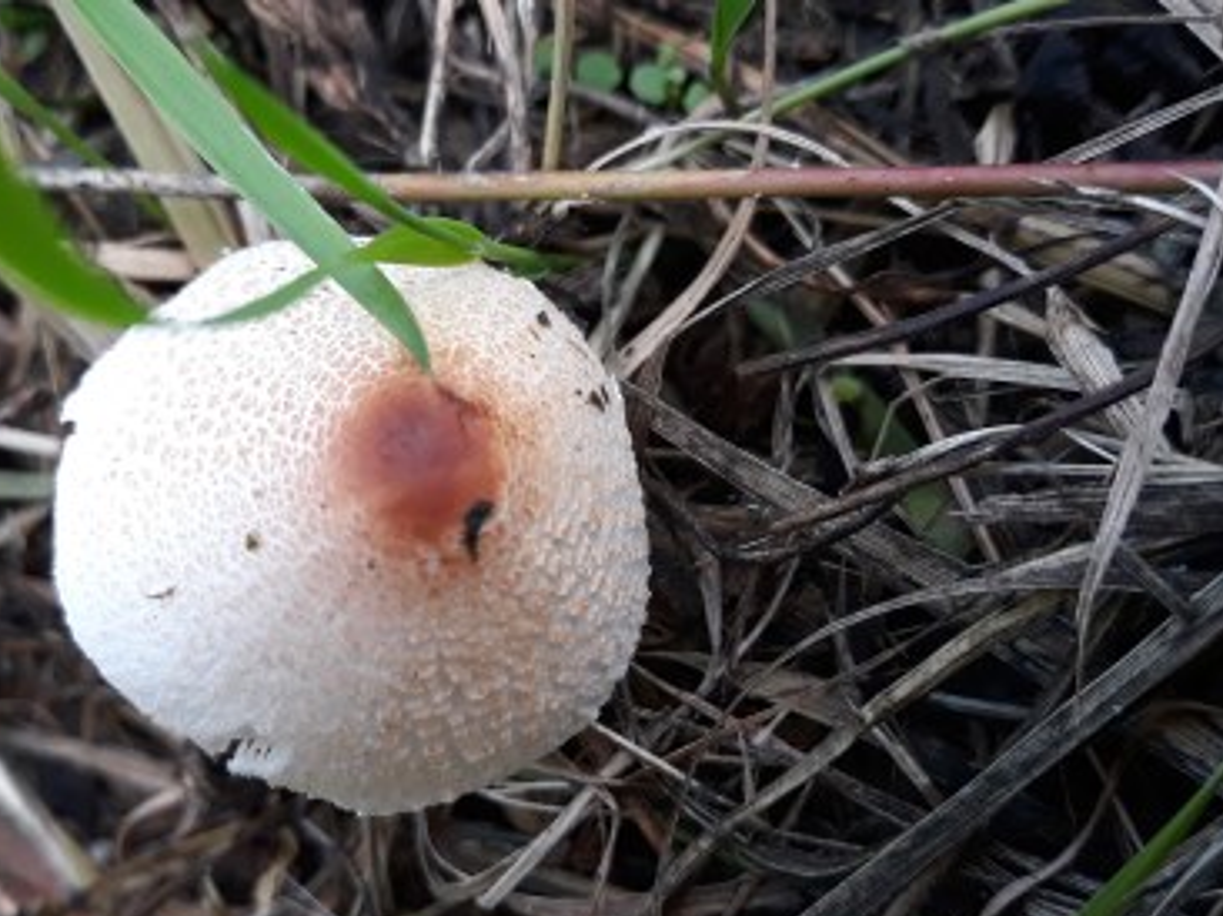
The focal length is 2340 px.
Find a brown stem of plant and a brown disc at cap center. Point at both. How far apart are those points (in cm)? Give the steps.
Brown stem of plant: pixel (820, 178), depth ≈ 19.4 cm
Brown disc at cap center: pixel (419, 463), depth ≈ 17.2 cm
Offset across the image ≈ 4.0 cm
Depth offset = 19.4 - 17.2 = 2.2 cm
Distance = √(offset across the image² + depth offset²) = √(4.0² + 2.2²) = 4.6 cm
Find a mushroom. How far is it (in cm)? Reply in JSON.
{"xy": [355, 533], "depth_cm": 17.2}
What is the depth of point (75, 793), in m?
0.231
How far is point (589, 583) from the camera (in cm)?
18.0
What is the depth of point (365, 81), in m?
0.227
